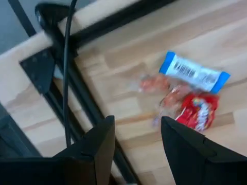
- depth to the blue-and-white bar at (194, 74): 9 in
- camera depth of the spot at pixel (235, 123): 11 in
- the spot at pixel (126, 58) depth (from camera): 10 in
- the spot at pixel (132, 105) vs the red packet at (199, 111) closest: the red packet at (199, 111)
